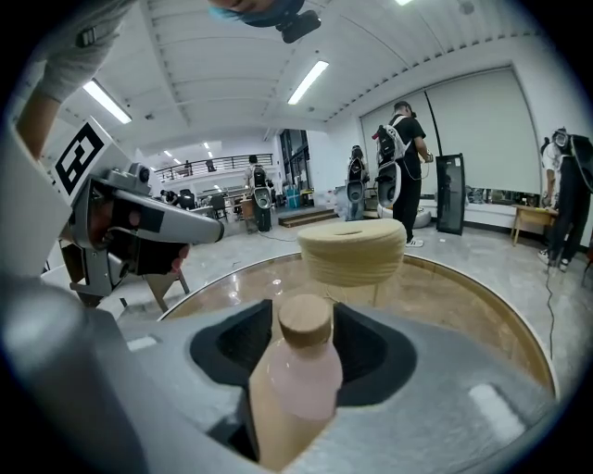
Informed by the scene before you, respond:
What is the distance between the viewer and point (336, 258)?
0.746ft

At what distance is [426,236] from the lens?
158.3 centimetres

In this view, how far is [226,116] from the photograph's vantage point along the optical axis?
2.724 metres

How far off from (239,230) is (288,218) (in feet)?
4.491

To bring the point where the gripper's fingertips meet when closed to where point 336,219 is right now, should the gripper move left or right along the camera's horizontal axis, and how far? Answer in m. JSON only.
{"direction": "right", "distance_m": 1.013}

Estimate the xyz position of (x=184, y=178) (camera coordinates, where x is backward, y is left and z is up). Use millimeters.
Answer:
(-7167, 7339, 3501)

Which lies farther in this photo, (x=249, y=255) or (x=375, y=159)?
(x=375, y=159)

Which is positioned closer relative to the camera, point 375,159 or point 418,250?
point 418,250

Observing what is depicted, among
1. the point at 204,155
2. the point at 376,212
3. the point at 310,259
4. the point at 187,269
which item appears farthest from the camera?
the point at 204,155

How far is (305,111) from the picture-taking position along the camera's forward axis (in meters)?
3.226

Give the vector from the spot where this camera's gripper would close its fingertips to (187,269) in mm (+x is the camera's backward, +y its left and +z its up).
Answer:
(-1467, 1510, -458)

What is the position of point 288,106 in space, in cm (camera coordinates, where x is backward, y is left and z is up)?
(-288.6, 26.6, 326.2)

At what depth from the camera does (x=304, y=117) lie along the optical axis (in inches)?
138.59

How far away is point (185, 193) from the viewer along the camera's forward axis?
3.535m

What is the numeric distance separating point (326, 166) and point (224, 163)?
7258mm

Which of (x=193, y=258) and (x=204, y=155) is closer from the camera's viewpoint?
(x=193, y=258)

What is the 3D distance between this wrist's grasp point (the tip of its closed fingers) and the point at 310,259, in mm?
161

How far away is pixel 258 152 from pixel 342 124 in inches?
272.76

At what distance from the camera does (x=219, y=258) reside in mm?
1879

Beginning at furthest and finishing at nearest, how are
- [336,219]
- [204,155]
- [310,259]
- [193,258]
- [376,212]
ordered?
1. [204,155]
2. [336,219]
3. [376,212]
4. [193,258]
5. [310,259]

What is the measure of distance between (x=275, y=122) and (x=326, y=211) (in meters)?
3.054

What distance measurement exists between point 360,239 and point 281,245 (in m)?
1.981

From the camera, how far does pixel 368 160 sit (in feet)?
11.099

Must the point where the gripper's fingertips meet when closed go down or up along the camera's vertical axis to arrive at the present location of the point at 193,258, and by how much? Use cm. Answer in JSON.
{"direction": "down", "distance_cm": 38.5}

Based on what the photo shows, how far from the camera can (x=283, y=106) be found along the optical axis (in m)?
2.841

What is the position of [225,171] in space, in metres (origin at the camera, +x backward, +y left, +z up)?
(-8.267, 4.896, 4.071)

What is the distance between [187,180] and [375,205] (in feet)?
33.865
